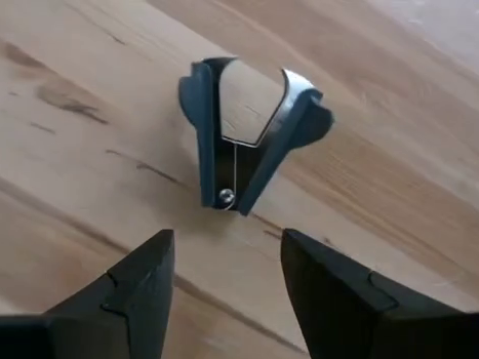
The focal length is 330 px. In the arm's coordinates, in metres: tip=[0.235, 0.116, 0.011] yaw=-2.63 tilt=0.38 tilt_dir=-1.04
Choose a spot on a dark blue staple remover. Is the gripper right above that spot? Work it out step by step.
Dark blue staple remover: at (239, 163)
Going straight down, the gripper lands at: (227, 232)
Gap right in the picture ≈ 0.003 m
Gap up in the picture ≈ 0.026 m
Picture right, in the arm's axes = (cos(yaw), sin(yaw)) = (cos(-2.63), sin(-2.63)) = (-0.872, -0.490)
Picture up, in the arm's axes = (-sin(yaw), cos(yaw)) = (0.490, -0.872)
Move = gap right × picture right + gap up × picture up = 0.003 × (-0.872, -0.490) + 0.026 × (0.490, -0.872) = (0.010, -0.024) m
Target = tip + move = (0.235, 0.116) + (0.010, -0.024) = (0.245, 0.092) m
Length of the move = √(0.010² + (-0.024)²) = 0.026 m
Lined up (within 0.02 m)? 0.026 ≥ 0.02, so no
